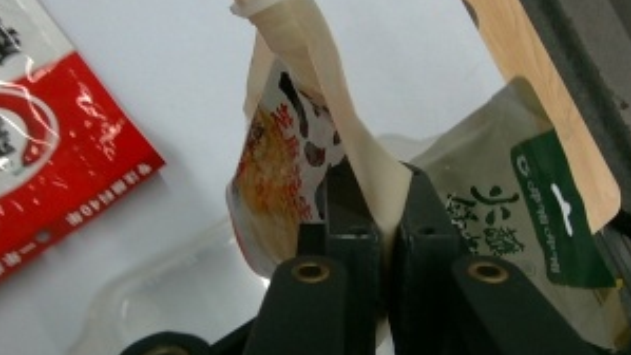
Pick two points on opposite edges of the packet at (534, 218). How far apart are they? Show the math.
Physical size ≈ 12.9 cm
Opposite edges: (468, 118), (614, 338)
Apparent size = √((614 - 468)² + (338 - 118)²) = 264 px
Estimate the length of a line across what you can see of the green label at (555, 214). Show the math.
Physical size ≈ 7.1 cm
Opposite edges: (527, 142), (583, 285)
Apparent size = √((583 - 527)² + (285 - 142)²) = 154 px
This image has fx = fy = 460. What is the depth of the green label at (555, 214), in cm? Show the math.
Distance = focal length × physical size / apparent size = 460 × 7.1 / 154 = 21.2 cm
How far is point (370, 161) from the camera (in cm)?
8.8
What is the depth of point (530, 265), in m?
0.250
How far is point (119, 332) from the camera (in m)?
0.277
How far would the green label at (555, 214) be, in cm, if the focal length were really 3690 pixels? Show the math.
Distance = focal length × physical size / apparent size = 3690 × 7.1 / 154 = 170.1 cm
